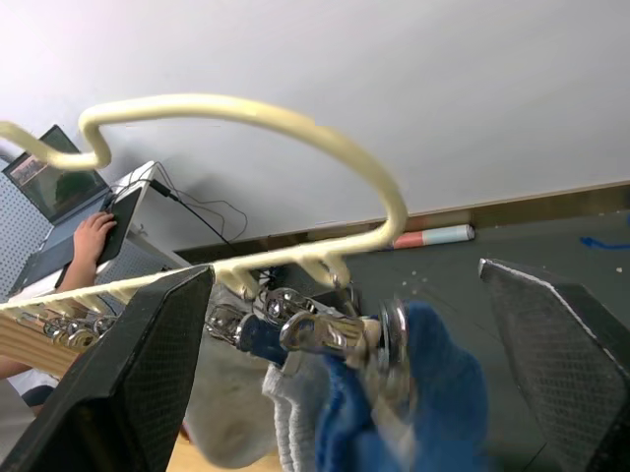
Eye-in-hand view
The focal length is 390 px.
- camera distance: the spot at pixel (600, 345) less than the spot at pixel (172, 63)? Write 1 for yes and 0 for no.
- 1
- From where this photo was taken, how far away is the spot at pixel (612, 344)?
- 6.2 cm.
- Which one's nearer, the spot at pixel (520, 277) or the spot at pixel (54, 216)?
- The spot at pixel (520, 277).
- How far is the spot at pixel (575, 145) from me, looking through this camera?
- 83.0 cm.
